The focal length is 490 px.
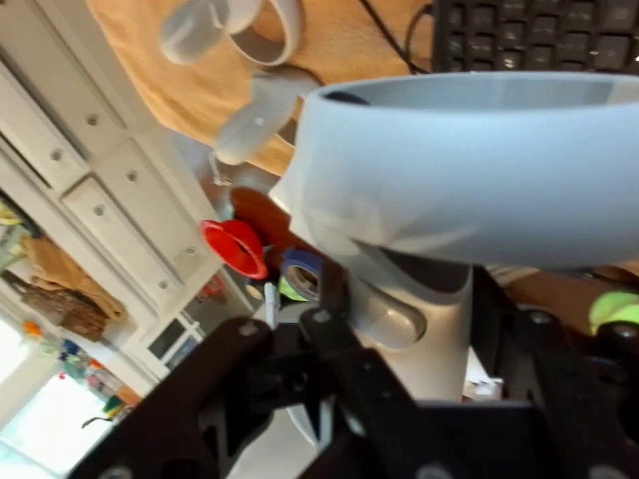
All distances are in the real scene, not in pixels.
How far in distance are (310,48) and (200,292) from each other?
6.927 feet

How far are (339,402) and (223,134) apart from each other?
42.1 centimetres

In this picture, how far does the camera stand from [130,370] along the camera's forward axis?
213.8 centimetres

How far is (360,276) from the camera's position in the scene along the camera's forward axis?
0.446 feet

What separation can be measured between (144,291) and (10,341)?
0.626 m

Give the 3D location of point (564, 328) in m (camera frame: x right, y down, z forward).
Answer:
(0.061, 0.022, 0.124)

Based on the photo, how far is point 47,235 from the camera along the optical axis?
1729 mm

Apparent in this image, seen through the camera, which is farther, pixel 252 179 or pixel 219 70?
pixel 252 179

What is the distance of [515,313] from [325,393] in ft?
0.196

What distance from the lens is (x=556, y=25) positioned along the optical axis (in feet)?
1.006

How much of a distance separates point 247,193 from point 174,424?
0.726 metres

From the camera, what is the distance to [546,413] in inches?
3.38

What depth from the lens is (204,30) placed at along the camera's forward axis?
0.402 meters

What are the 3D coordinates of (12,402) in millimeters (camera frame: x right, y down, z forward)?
(-1296, 689, 2038)

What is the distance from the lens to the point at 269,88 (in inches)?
19.42

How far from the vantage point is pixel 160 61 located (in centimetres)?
63.6

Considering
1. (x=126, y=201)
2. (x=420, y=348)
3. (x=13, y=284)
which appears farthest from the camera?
(x=13, y=284)

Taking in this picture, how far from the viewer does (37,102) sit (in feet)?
4.911

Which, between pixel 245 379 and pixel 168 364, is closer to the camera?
pixel 245 379

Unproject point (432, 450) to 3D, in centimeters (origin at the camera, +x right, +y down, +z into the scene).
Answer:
(1.7, 3.2, 7.4)

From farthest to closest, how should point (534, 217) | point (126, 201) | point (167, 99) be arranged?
1. point (126, 201)
2. point (167, 99)
3. point (534, 217)

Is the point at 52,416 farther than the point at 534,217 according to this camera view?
Yes

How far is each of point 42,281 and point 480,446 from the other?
217.3 centimetres
